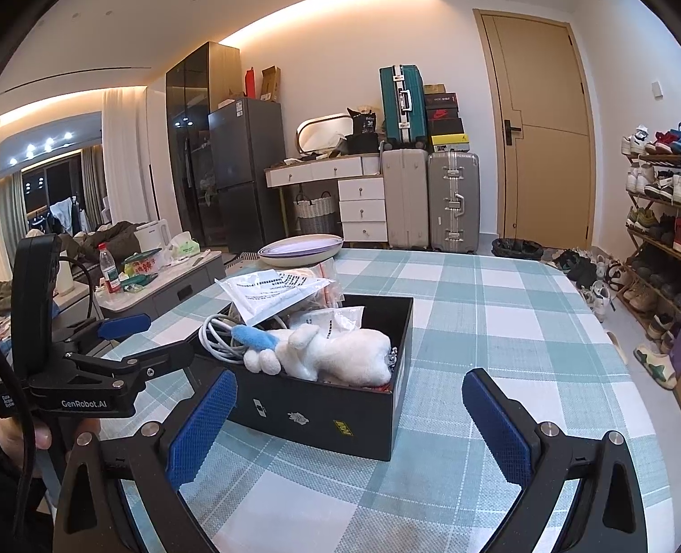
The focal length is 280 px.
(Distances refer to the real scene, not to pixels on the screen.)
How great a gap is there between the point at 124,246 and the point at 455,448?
6.768 feet

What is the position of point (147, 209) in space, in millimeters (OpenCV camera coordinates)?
(-2572, -937, 2932)

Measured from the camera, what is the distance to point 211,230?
107.72 inches

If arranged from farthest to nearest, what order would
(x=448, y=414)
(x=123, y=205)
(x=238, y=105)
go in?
(x=123, y=205) > (x=238, y=105) > (x=448, y=414)

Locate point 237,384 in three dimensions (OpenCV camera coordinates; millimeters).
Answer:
(-74, 75, 176)

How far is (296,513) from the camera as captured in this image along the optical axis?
0.126 metres

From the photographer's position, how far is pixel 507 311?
325mm

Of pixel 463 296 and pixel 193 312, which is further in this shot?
pixel 193 312

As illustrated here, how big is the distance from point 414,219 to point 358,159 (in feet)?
1.873

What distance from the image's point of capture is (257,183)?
218.2 cm

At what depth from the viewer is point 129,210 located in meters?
2.698

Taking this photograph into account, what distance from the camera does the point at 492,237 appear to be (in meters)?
2.051

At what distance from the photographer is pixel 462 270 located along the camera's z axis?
47.4 centimetres

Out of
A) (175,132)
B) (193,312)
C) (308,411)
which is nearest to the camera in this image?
(308,411)

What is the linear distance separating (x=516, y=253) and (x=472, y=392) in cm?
111.7

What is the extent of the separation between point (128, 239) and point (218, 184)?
3.536 feet

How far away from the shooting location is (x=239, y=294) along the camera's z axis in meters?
0.190

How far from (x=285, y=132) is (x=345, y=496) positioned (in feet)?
9.132

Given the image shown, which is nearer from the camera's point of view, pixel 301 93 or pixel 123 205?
pixel 301 93

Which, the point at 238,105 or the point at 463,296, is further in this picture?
the point at 238,105

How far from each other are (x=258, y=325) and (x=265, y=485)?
119 mm

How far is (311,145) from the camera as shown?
7.575ft

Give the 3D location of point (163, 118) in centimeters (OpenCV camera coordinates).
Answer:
(-209.6, -190.1, 235.6)
